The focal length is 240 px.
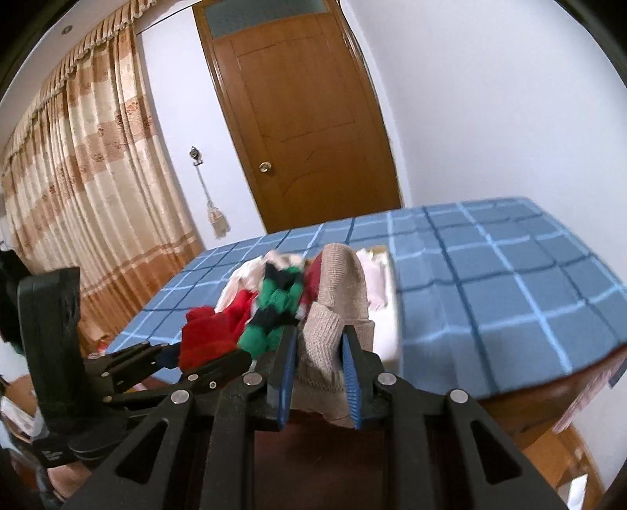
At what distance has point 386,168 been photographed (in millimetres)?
1360

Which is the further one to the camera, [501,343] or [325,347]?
[501,343]

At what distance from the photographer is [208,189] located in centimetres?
130.9

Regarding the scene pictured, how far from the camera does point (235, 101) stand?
1088mm

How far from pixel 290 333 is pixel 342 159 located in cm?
140.4

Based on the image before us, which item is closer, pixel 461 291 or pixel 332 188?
pixel 461 291

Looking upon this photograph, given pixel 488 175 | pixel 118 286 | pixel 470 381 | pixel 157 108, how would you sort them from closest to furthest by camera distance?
pixel 470 381, pixel 488 175, pixel 157 108, pixel 118 286

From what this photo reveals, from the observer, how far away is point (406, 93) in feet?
3.009

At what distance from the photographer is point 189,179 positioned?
125.9cm

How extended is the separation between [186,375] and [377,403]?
0.365ft

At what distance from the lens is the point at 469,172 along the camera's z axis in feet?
2.460

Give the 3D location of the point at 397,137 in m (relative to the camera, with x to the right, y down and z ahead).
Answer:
(0.495, -0.809, 1.254)

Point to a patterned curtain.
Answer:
[86,165]

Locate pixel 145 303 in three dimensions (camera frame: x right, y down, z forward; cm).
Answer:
(-126.4, 23.9, 145.1)

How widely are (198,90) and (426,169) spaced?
54.88 inches

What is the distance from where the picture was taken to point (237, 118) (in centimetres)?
114.1

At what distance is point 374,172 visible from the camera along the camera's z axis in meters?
1.373

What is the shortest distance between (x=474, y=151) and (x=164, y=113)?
5.411 feet
